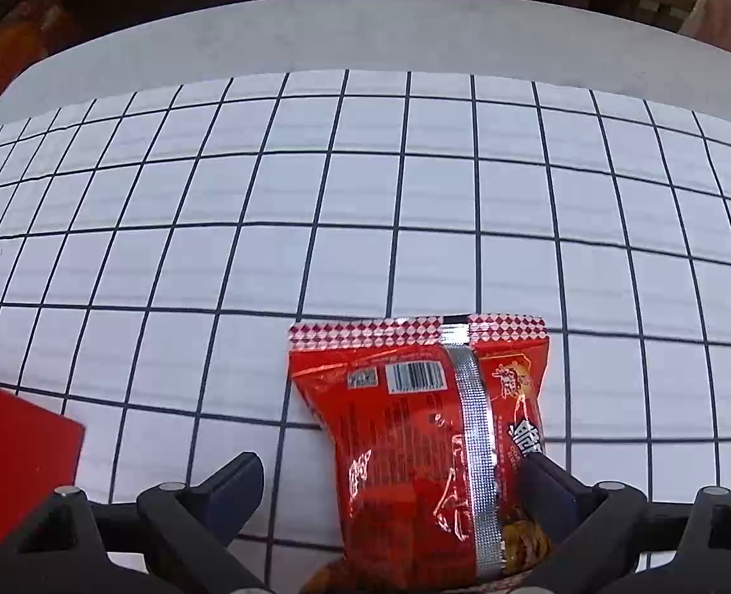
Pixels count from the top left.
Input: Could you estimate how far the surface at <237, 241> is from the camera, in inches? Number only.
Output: 8.7
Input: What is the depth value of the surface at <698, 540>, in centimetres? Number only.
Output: 6.0
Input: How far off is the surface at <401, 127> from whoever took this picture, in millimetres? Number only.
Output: 245
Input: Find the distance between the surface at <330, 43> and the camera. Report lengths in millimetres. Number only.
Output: 288
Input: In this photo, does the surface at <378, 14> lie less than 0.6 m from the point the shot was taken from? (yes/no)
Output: Yes
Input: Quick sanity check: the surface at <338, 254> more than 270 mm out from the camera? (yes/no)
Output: No
